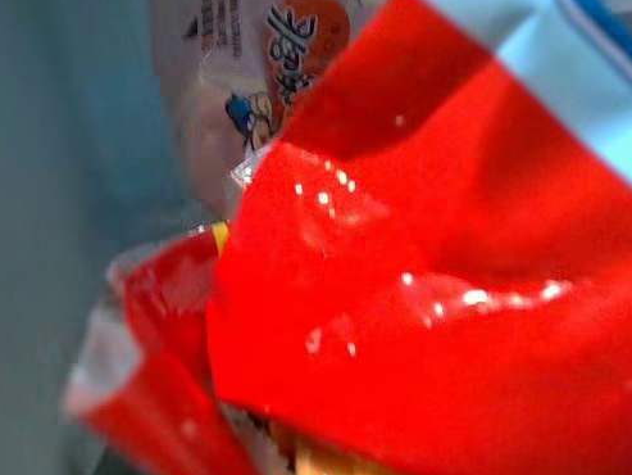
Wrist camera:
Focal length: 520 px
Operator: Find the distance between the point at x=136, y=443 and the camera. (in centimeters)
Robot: 8
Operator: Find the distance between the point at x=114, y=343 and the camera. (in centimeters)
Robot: 8
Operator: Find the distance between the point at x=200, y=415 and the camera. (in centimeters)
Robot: 8
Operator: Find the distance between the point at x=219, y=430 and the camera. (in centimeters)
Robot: 8
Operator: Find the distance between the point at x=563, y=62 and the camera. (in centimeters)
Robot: 9
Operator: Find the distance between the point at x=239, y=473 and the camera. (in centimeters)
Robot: 8
